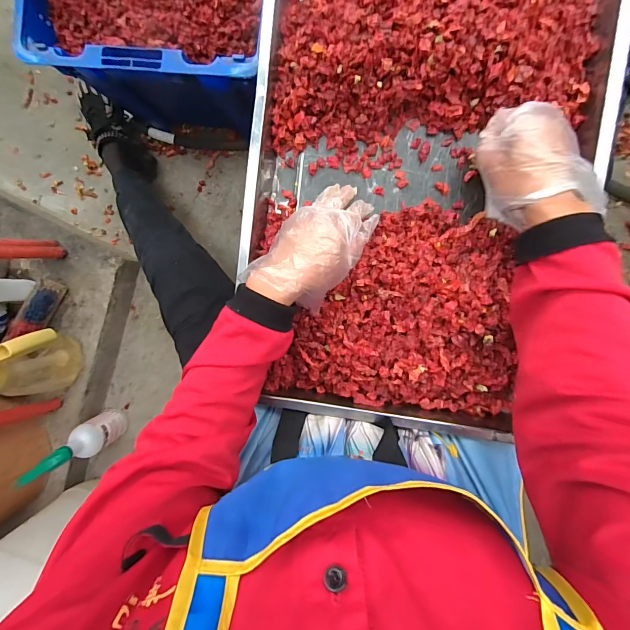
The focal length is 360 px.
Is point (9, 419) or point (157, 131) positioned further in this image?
point (157, 131)

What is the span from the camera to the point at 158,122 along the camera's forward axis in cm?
80.1

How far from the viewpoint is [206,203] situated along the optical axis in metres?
0.841

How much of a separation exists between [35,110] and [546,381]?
1162 mm

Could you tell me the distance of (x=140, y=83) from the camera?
75.9 centimetres

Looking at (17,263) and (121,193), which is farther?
(17,263)

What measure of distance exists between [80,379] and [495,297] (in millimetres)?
839

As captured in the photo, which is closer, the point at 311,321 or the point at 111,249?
the point at 311,321

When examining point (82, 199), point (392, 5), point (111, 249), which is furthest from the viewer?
point (82, 199)

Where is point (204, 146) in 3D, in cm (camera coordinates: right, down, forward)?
(-26.3, -39.9, 82.4)

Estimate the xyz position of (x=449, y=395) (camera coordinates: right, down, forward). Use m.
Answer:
(0.164, 0.099, 0.458)

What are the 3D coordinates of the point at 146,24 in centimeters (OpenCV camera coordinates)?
(-26.7, -45.8, 53.6)

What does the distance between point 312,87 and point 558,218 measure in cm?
29.9

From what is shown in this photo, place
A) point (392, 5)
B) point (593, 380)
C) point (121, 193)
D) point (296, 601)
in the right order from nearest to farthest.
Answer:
point (296, 601) < point (593, 380) < point (392, 5) < point (121, 193)

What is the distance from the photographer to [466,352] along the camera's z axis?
0.444m

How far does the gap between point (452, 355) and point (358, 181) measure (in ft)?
0.799

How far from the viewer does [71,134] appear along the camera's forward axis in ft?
2.793

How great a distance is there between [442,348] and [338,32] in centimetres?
37.8

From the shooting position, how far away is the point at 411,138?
0.450 meters

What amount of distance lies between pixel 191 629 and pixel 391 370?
30.7 centimetres

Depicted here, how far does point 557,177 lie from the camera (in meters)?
0.335

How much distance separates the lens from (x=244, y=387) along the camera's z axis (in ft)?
1.177

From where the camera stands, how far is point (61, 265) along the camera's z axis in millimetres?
773
